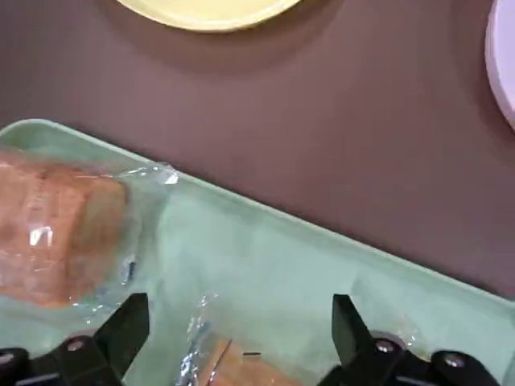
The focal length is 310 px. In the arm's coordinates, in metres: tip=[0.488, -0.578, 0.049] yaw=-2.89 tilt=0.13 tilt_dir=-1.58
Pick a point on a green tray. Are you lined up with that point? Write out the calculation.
Green tray: pixel (274, 267)
Going straight down, the gripper lands at: (245, 274)
Error right in the image ≈ 0.020 m
Error up in the image ≈ 0.005 m
Image right, in the arm's axes = (cos(yaw), sin(yaw)) = (cos(-2.89), sin(-2.89)) = (-0.969, -0.249)
Image up, in the arm's axes = (-sin(yaw), cos(yaw)) = (0.249, -0.969)
Move = error right × image right + error up × image up = 0.020 × (-0.969, -0.249) + 0.005 × (0.249, -0.969) = (-0.018, -0.010) m
New position = tip + move = (0.488, -0.578) + (-0.018, -0.010) = (0.470, -0.588) m
Length of the move = √((-0.018)² + (-0.010)²) = 0.021 m
Lined up (within 0.02 m)? 0.021 ≥ 0.02, so no
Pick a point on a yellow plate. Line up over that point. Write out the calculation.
Yellow plate: pixel (195, 15)
Going straight down, the gripper lands at: (245, 274)
Error right in the image ≈ -0.029 m
Error up in the image ≈ 0.167 m
Image right, in the arm's axes = (cos(yaw), sin(yaw)) = (cos(-2.89), sin(-2.89)) = (-0.969, -0.249)
Image up, in the arm's axes = (-sin(yaw), cos(yaw)) = (0.249, -0.969)
Move = error right × image right + error up × image up = -0.029 × (-0.969, -0.249) + 0.167 × (0.249, -0.969) = (0.070, -0.155) m
New position = tip + move = (0.488, -0.578) + (0.070, -0.155) = (0.558, -0.733) m
Length of the move = √(0.070² + (-0.155)²) = 0.170 m
Lined up to begin with (within 0.02 m)? 0.170 ≥ 0.02, so no
